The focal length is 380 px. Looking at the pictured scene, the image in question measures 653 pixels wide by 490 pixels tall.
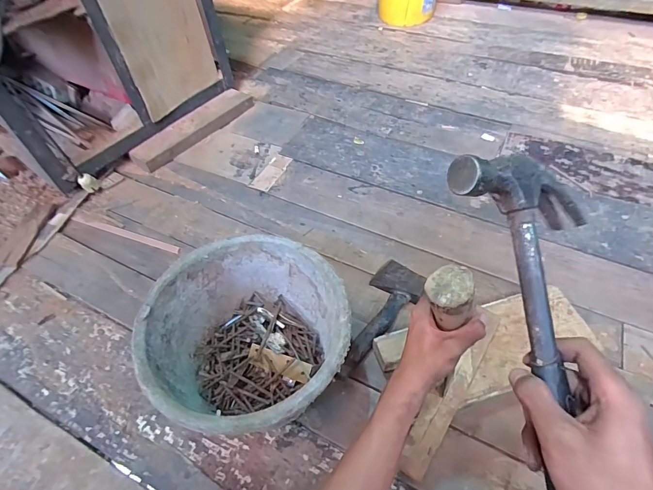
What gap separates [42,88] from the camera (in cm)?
105.3

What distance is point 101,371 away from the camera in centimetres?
67.3

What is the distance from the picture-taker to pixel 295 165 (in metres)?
1.00

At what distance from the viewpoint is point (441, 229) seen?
33.52 inches

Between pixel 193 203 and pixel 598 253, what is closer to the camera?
pixel 598 253

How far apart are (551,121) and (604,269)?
20.30 inches

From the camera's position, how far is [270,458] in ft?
1.92

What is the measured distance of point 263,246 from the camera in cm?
59.7

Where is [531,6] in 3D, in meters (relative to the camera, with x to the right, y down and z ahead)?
(0.823, -0.957, 1.519)

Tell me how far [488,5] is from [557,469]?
5.929ft

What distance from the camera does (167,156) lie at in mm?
1024

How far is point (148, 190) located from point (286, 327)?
0.56 metres

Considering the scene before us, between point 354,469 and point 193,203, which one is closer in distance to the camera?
point 354,469

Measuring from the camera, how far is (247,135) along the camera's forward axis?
1.08 meters

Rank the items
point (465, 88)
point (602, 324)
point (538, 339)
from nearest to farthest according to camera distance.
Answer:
1. point (538, 339)
2. point (602, 324)
3. point (465, 88)

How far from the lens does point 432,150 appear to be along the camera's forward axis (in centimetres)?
101.1

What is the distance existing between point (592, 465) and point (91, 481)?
0.66m

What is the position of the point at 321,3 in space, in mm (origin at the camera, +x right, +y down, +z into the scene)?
(-23, -1075, 1682)

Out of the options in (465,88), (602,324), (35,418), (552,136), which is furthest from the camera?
(465,88)

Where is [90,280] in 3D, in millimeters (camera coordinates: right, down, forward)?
(-501, 76, 805)

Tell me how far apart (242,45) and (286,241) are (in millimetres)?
1150

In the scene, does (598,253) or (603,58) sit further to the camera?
(603,58)

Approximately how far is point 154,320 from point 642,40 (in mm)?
1778
